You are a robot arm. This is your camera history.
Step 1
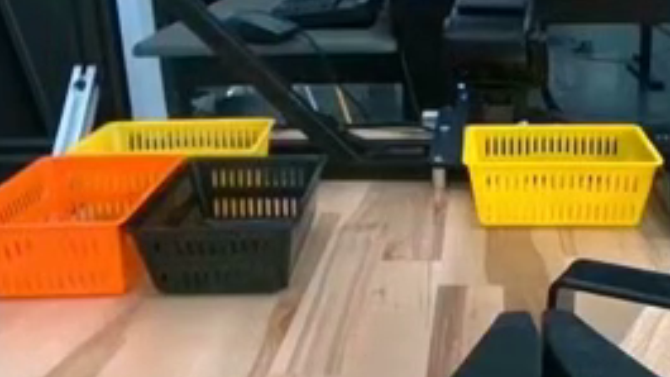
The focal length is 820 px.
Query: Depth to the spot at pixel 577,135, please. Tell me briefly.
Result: Maybe 68.4 cm.
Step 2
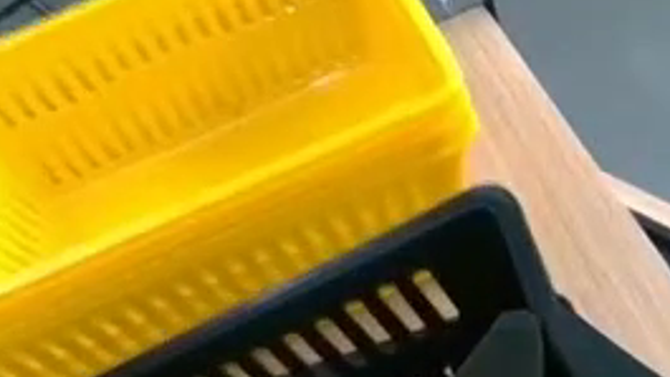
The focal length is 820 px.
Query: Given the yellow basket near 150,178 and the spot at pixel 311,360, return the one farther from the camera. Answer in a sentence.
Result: The yellow basket near 150,178 is further away.
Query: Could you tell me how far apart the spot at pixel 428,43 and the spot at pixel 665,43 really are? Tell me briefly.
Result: Approximately 169.9 cm.
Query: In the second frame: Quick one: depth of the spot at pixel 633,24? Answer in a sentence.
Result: I'd estimate 180.1 cm.
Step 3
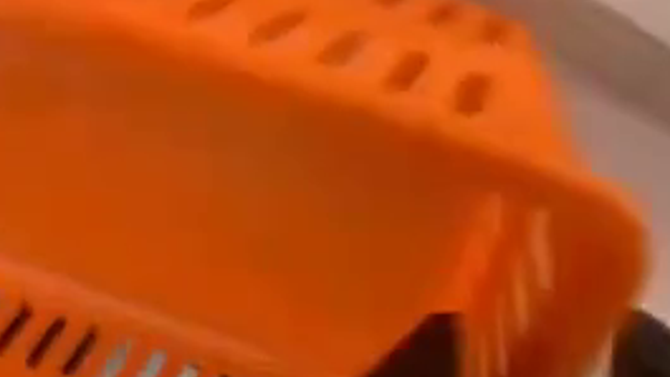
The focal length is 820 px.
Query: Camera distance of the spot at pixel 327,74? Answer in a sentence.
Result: It's roughly 8.0 cm from the lens.
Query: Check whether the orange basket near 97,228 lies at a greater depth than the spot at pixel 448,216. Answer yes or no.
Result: Yes.
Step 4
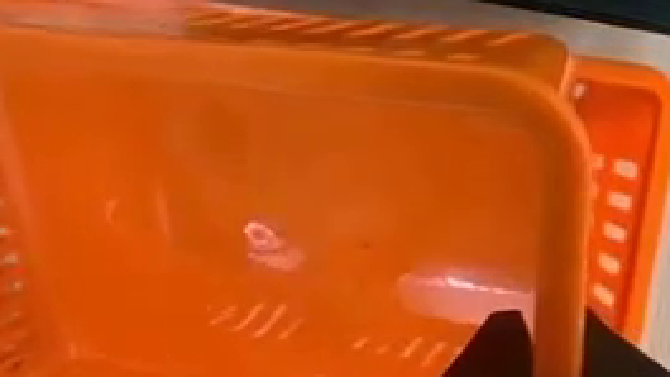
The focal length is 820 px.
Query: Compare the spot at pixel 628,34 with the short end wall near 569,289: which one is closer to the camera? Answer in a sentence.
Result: The closer one is the short end wall near 569,289.
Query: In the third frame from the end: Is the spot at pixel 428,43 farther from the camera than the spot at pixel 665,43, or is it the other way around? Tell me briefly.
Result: The spot at pixel 665,43, I'd say.
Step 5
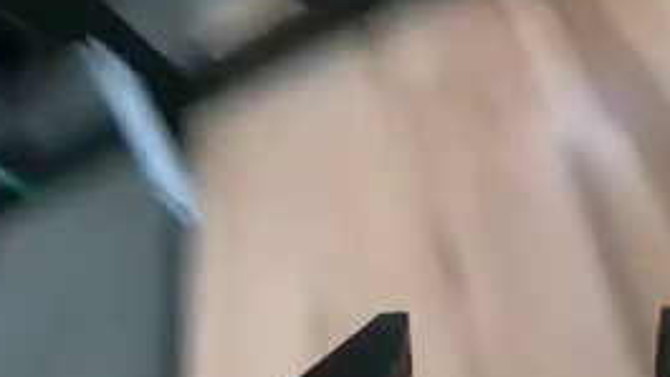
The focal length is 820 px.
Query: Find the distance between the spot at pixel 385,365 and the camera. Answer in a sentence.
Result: I'd say 8.4 cm.
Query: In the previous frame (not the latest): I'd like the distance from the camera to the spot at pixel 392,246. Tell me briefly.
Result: Depth: 16.5 cm.
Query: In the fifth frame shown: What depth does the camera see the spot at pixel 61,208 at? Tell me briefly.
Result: 85.5 cm.
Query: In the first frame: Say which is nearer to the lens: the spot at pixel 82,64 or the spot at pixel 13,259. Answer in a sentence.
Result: The spot at pixel 13,259 is the nearer one.
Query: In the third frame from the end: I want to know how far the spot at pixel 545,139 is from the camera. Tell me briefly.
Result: 8.1 cm from the camera.
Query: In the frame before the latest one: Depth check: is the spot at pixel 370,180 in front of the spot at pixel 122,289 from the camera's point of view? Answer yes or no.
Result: Yes.
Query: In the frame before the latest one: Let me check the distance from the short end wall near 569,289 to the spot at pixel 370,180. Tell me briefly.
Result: Around 8.6 cm, point to point.
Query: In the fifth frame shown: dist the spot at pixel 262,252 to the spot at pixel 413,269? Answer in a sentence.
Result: The distance is about 14.4 cm.
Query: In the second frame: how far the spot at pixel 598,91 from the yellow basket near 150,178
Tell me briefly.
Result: roughly 154.9 cm
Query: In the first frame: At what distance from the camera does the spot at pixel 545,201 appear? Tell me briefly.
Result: About 62.4 cm from the camera.
